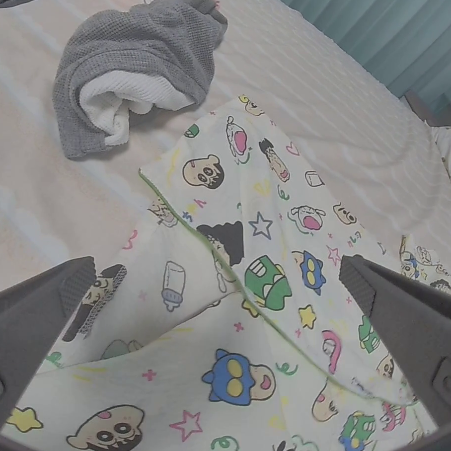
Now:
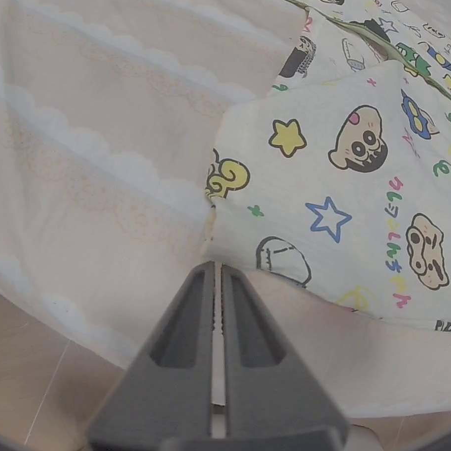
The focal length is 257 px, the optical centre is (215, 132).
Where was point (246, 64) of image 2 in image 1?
hidden
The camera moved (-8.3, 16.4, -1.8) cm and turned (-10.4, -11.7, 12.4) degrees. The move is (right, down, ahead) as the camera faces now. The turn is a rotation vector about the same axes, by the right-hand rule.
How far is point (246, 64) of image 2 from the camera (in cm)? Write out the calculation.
Match in image 1: hidden, so can't triangulate
Estimated depth ≈ 18.2 cm
